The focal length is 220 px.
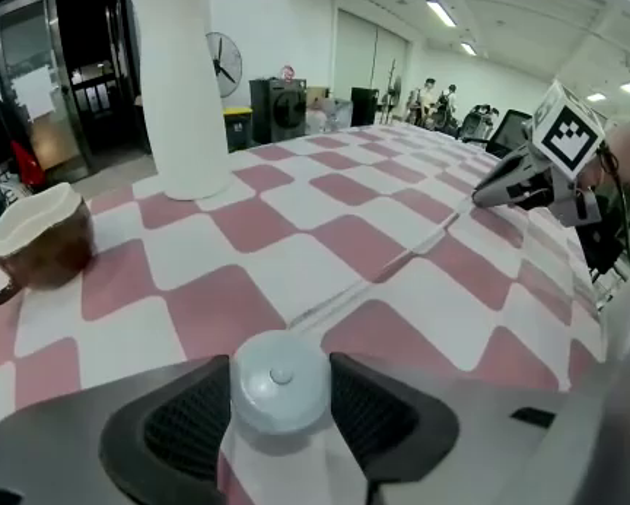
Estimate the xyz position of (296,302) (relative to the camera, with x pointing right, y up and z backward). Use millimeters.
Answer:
(-12, -35, -149)

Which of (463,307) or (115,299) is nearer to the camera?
(115,299)

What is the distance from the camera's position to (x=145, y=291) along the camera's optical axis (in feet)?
0.441

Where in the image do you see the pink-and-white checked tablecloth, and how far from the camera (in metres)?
(254,225), 0.207 metres

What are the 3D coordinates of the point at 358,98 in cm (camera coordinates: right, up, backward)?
(88.7, 286.0, -364.2)

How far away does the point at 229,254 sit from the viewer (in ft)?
0.573

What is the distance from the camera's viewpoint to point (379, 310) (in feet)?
0.503

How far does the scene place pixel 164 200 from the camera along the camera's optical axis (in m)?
0.225

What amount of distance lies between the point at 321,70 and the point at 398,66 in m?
2.833

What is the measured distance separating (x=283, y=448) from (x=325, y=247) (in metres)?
0.150

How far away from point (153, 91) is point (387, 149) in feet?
1.428

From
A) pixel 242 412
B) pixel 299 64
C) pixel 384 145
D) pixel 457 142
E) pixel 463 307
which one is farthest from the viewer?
pixel 299 64

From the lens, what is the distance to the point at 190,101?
0.551 ft

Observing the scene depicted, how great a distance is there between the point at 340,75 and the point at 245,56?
218.0 cm

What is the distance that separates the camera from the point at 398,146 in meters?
0.473

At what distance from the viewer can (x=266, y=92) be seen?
224.5 cm

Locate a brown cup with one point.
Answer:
[34, 245]

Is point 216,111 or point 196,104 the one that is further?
point 216,111

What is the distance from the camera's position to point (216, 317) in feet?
0.431
